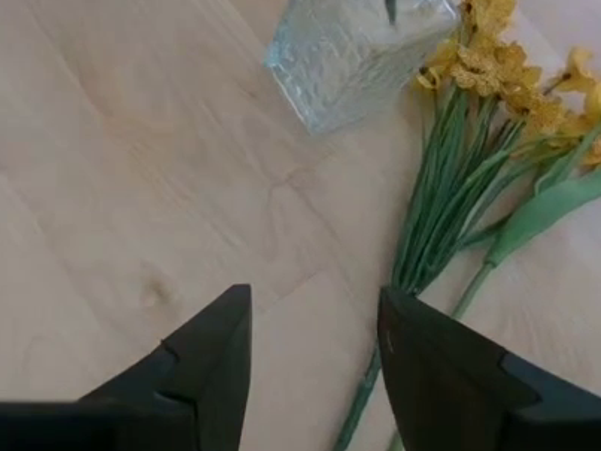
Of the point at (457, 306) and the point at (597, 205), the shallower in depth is the point at (457, 306).
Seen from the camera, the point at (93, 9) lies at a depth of 0.230 m.
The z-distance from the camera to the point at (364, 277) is 0.235 m.
